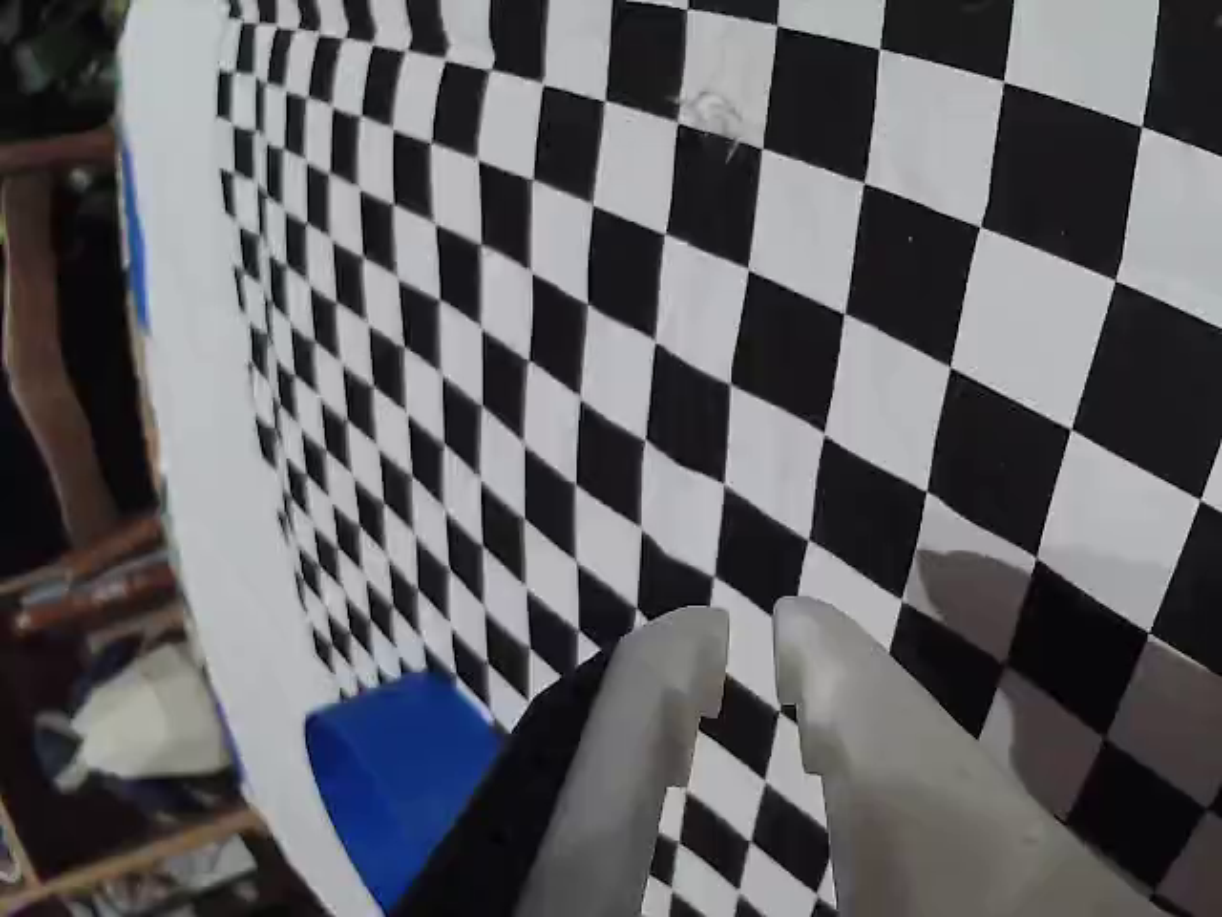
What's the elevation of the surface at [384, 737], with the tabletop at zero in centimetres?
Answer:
3.0
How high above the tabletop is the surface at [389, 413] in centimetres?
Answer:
0.0
